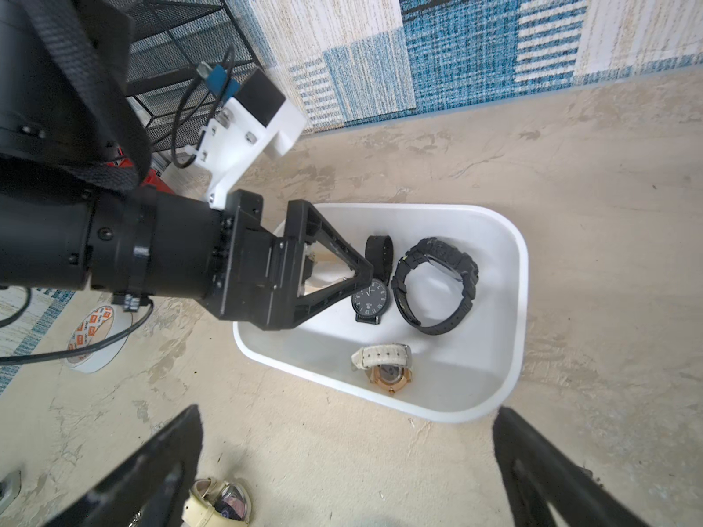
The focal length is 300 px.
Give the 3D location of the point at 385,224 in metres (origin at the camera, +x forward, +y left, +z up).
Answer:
(0.312, -0.036, 0.038)

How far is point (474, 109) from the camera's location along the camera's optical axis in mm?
429

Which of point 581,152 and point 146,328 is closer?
point 581,152

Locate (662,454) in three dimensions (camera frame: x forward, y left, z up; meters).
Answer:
(0.194, -0.201, -0.115)

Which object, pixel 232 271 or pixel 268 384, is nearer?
pixel 232 271

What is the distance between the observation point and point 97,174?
129mm

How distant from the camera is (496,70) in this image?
421 millimetres

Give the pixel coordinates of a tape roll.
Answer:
(95, 337)

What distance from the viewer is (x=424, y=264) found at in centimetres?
31.9

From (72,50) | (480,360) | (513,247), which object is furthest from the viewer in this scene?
(480,360)

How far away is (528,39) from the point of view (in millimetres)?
385

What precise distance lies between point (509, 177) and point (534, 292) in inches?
5.56

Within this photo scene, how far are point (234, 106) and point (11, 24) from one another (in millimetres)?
92

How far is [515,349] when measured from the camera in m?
0.190

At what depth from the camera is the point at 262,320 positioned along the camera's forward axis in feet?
0.536

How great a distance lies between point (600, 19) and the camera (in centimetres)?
35.2

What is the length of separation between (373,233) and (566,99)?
302mm

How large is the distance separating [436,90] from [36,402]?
0.736 m
